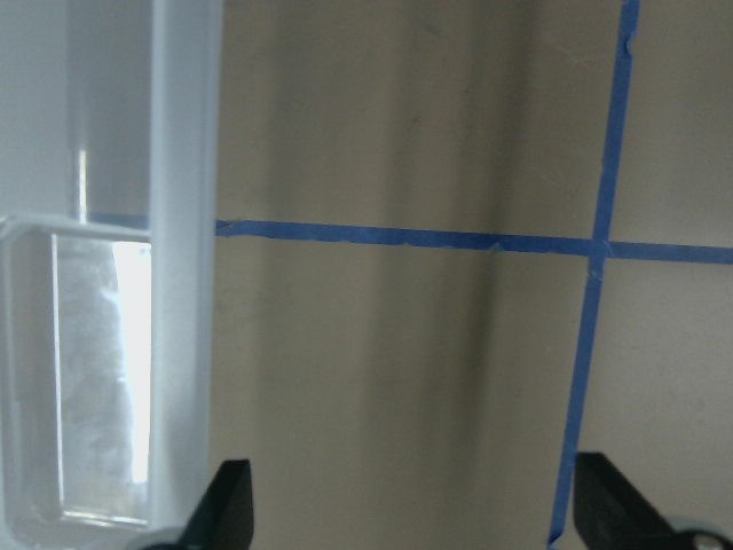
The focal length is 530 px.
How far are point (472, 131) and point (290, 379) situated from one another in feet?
0.602

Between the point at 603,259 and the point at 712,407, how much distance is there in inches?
4.97

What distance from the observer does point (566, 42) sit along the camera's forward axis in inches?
11.48

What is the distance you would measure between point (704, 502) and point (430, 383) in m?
0.207

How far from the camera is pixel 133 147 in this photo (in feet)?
0.978

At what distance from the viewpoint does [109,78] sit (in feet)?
0.952

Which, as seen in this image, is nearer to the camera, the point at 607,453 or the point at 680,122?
the point at 680,122

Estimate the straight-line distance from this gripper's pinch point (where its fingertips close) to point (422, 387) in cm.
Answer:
17.5

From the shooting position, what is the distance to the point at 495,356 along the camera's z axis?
1.082ft

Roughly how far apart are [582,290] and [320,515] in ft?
0.725

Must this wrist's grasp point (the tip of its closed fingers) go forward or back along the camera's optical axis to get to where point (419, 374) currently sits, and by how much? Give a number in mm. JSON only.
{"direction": "forward", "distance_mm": 171}

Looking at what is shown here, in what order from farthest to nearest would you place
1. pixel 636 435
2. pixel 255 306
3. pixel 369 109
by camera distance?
pixel 636 435, pixel 255 306, pixel 369 109

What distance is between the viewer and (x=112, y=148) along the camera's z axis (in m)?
0.298

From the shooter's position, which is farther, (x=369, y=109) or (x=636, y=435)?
(x=636, y=435)

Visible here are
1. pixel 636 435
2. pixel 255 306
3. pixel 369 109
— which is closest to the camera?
pixel 369 109

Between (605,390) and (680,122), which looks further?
(605,390)

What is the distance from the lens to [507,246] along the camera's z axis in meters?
0.315

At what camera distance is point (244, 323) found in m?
0.321

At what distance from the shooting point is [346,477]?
1.131 ft

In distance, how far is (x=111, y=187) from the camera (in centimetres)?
30.3

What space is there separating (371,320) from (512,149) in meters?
0.129

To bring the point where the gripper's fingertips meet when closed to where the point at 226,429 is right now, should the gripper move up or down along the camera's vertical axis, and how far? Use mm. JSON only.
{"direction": "down", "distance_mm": 39}

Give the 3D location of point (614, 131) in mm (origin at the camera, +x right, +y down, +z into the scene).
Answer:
(139, -82, 302)

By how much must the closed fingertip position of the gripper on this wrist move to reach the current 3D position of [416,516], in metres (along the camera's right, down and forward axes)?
(0.020, 0.102, 0.192)

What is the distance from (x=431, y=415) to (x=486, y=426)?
0.036 m

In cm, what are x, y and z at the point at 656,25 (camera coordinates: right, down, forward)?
(15.8, -13.7, 29.1)

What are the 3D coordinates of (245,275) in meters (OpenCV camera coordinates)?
(-0.073, 0.000, 0.315)
